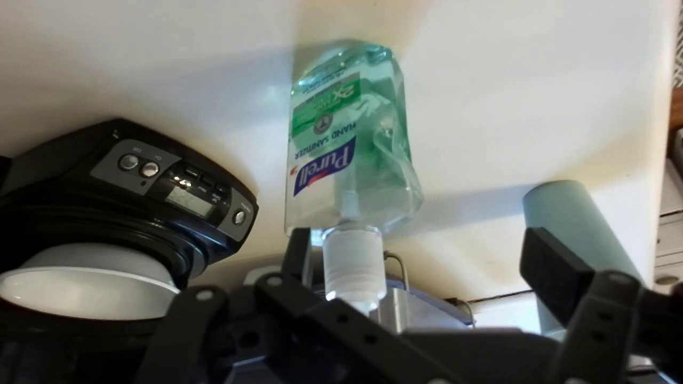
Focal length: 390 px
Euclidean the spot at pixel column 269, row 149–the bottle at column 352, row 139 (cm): 13.6
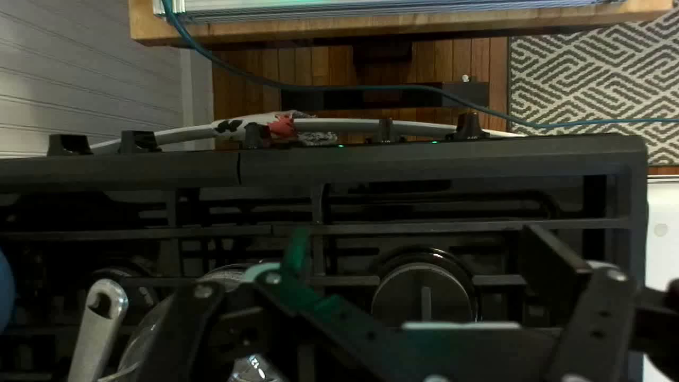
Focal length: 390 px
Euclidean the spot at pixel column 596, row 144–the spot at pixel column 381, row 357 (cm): 36.6
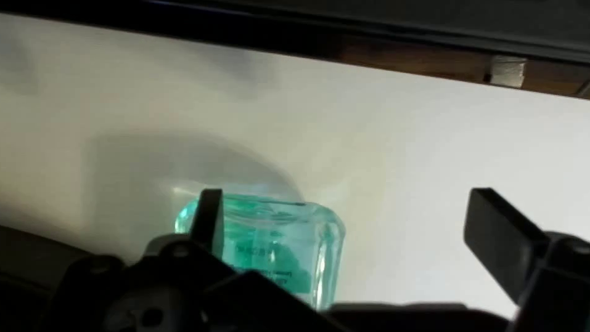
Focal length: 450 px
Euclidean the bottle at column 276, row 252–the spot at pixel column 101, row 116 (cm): 10.6
